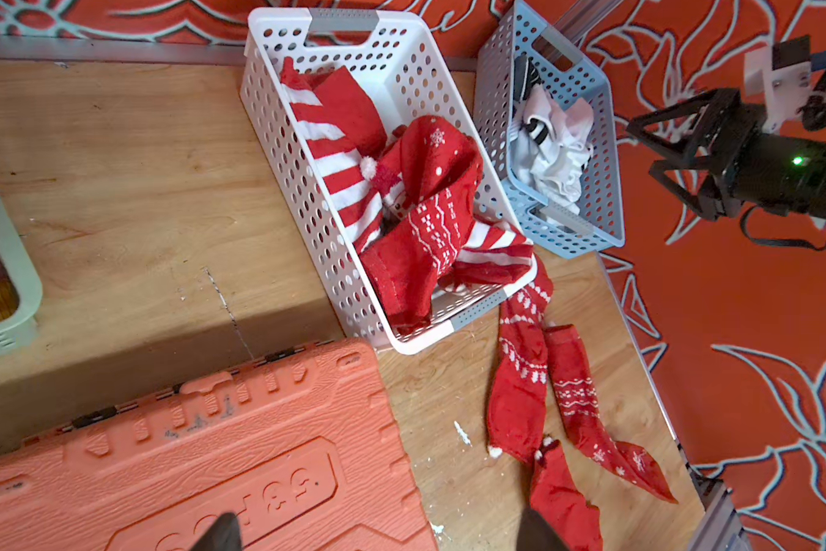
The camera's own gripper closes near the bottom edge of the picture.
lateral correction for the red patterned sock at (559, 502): right
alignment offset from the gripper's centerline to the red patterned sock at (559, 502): 20cm right / 31cm down
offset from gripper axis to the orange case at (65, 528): 17cm left / 11cm down
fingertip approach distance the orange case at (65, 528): 8cm
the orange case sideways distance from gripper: 17cm left
